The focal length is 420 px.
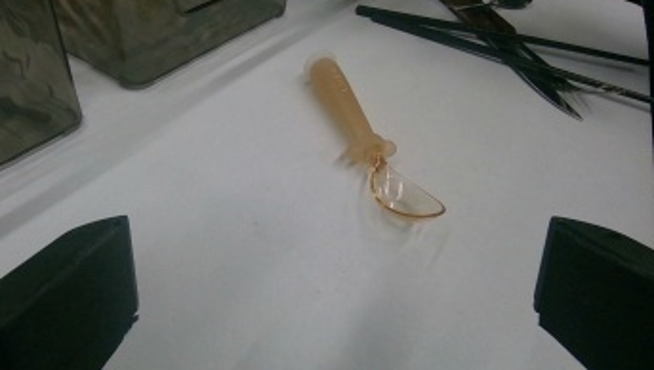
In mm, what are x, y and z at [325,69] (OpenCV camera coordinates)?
(-2, -68, 247)

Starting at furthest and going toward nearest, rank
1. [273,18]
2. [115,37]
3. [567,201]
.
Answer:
[273,18]
[567,201]
[115,37]

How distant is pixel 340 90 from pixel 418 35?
13.2 cm

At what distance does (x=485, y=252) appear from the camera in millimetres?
193

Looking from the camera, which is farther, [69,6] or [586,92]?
[586,92]

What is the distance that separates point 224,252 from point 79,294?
98mm

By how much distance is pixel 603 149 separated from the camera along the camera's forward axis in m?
0.271

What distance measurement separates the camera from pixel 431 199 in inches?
8.24

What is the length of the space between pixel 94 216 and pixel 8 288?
0.114m

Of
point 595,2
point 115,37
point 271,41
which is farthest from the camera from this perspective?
point 595,2

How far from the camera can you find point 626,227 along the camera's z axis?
0.224 meters

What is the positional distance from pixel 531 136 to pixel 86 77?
0.263 meters

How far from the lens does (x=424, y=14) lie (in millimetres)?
364

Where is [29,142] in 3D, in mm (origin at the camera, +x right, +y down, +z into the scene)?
(-130, -19, 172)

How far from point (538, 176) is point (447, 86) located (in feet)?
0.284

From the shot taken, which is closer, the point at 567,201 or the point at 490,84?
the point at 567,201

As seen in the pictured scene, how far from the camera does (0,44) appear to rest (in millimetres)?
143

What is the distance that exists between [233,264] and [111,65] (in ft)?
0.441

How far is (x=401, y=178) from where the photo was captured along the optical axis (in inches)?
8.45

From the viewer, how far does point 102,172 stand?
0.177 m

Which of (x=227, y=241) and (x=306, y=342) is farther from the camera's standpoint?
(x=227, y=241)

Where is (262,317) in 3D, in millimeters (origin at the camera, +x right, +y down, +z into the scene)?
(-24, 48, 148)

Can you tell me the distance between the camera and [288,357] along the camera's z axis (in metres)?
0.141
